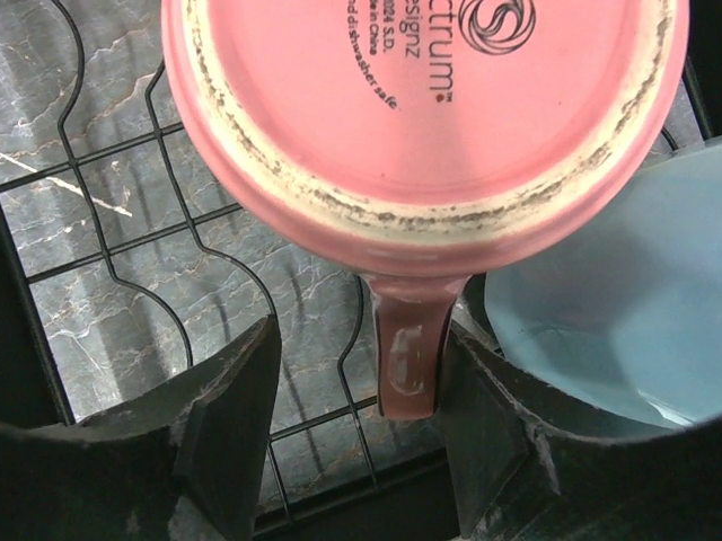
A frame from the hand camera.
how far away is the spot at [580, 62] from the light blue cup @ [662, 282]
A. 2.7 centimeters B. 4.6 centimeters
B
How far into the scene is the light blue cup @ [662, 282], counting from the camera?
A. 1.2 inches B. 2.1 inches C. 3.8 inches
C
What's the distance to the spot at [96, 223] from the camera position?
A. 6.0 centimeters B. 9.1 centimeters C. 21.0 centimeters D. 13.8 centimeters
C
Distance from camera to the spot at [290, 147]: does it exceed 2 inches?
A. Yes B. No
A
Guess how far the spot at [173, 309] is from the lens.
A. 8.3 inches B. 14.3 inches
A
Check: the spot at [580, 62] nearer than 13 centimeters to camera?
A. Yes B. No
A
